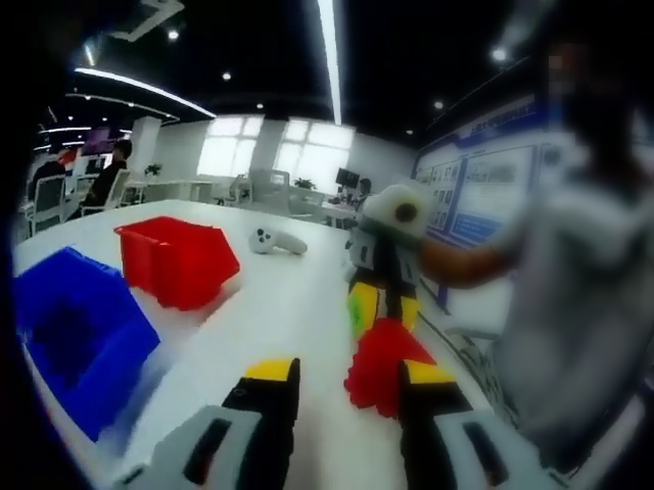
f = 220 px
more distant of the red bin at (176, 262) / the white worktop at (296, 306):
The white worktop.
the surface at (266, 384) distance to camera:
7.7 cm.
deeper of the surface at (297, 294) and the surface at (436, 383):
The surface at (297, 294).
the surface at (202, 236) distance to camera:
26.3 cm.
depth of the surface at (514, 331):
25.6 cm.
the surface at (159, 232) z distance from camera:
24.8 cm.
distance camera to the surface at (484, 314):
151.3 cm.
